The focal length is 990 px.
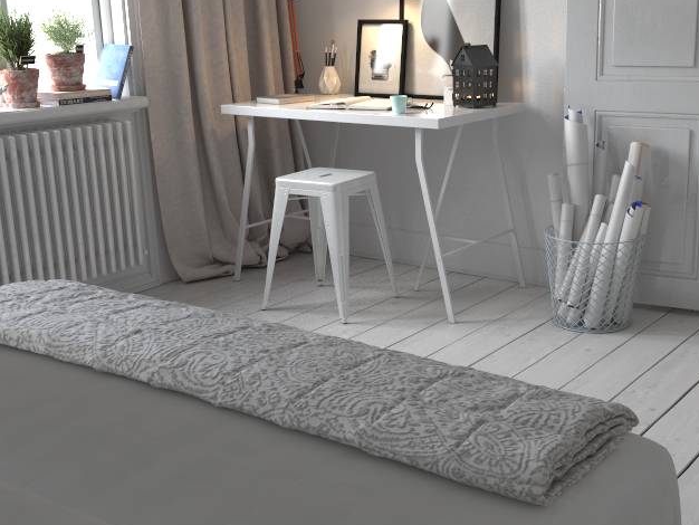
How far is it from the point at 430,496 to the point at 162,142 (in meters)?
3.18

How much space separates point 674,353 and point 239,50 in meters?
2.33

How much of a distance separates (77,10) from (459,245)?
1.87 meters

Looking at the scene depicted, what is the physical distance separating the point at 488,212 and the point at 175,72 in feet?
4.75

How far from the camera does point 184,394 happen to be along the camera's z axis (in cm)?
167

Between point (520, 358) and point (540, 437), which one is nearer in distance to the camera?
point (540, 437)

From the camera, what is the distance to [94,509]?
134 cm

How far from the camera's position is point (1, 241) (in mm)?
3675

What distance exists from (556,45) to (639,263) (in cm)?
97

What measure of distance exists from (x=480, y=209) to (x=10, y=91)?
76.4 inches

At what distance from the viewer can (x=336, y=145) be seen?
466 cm

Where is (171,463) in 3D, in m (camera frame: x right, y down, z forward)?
(-0.25, 0.29, 1.44)

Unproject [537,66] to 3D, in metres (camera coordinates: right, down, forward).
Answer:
(0.77, -0.80, 4.00)

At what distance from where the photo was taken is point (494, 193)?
4260 mm

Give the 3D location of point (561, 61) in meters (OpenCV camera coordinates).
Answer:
(0.85, -0.80, 3.93)

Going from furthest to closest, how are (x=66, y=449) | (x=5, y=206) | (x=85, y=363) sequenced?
(x=5, y=206)
(x=85, y=363)
(x=66, y=449)

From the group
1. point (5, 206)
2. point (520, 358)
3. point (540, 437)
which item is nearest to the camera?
point (540, 437)

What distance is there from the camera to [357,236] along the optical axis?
4.79 m

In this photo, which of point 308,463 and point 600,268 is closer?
point 308,463

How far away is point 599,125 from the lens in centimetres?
374

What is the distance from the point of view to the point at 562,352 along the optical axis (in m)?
3.40

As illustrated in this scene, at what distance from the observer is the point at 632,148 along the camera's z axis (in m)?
3.61

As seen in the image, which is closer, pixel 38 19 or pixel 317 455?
pixel 317 455
